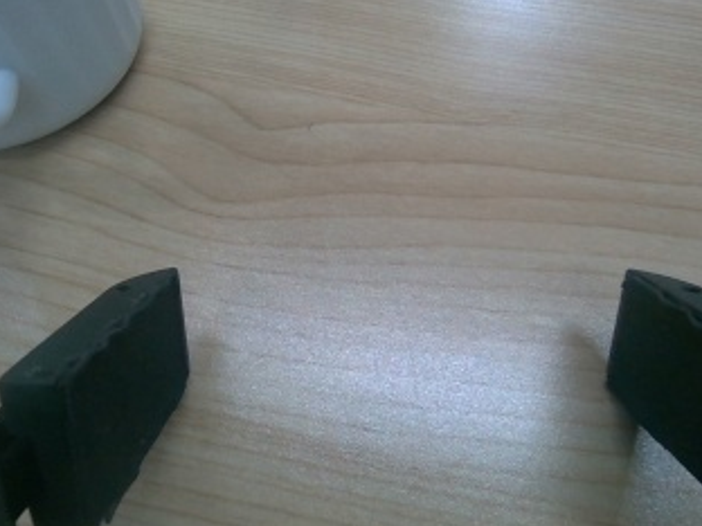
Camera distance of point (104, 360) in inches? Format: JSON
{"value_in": 2.5}

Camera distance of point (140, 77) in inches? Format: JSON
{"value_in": 5.6}

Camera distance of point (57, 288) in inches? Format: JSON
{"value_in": 4.4}

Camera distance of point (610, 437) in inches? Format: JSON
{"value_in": 3.8}

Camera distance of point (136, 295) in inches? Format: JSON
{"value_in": 2.9}

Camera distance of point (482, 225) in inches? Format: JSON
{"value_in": 4.6}

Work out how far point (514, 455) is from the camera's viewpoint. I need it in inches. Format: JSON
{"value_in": 3.7}

